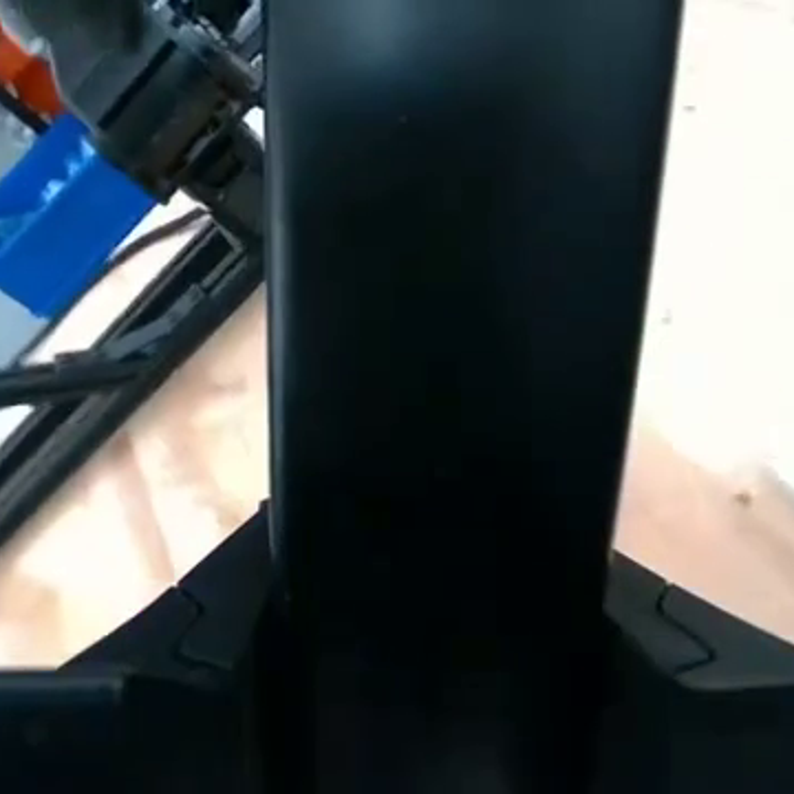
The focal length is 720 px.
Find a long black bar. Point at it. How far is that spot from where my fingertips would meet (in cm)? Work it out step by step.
Where the fingertips would meet: pixel (392, 523), depth ≈ 10.9 cm
Long black bar: pixel (468, 113), depth ≈ 5.8 cm
Forward = object depth − fingertip depth = 5.8 − 10.9 = -5.1 cm
Right of the fingertips ≈ 0.1 cm
Down from the fingertips ≈ -4.2 cm
Distance = √(forward² + right² + down²) = √((-5.1)² + 0.1² + (-4.2)²) = 6.6 cm
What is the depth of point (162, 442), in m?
0.467
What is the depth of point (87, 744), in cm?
3.6
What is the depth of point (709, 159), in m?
0.324
